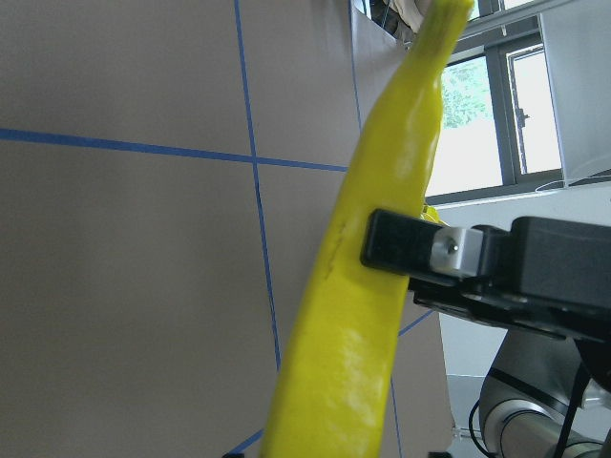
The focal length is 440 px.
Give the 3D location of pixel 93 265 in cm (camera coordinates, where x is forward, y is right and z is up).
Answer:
(45.1, -21.6, -3.6)

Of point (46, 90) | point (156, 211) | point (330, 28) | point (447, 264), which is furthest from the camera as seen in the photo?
point (330, 28)

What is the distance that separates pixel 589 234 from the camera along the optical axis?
15.1cm

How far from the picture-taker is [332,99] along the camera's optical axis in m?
0.920

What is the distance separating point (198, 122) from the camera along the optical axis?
593mm

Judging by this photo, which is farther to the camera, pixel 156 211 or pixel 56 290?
pixel 156 211

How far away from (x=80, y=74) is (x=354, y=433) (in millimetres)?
456

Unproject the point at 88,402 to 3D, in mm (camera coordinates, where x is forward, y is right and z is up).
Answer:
(432, -212, -168)

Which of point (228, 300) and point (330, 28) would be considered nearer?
point (228, 300)

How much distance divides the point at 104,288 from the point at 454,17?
1.381 ft

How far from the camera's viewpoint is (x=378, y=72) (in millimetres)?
1141

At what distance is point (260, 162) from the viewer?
2.287 feet

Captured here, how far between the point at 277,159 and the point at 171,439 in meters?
0.438

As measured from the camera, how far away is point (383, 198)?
0.574ft

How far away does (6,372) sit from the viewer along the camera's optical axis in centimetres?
37.6

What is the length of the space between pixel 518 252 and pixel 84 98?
45.6 centimetres

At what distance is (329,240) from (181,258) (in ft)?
1.345

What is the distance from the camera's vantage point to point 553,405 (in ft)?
1.747

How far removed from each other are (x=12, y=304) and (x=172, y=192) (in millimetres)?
216

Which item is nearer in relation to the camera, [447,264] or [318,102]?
[447,264]

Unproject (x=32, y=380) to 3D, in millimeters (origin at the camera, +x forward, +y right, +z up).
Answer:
(393, -243, -133)

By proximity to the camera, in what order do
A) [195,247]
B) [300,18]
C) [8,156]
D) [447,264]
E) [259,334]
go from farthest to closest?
[300,18] → [259,334] → [195,247] → [8,156] → [447,264]

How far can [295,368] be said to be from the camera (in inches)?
6.51
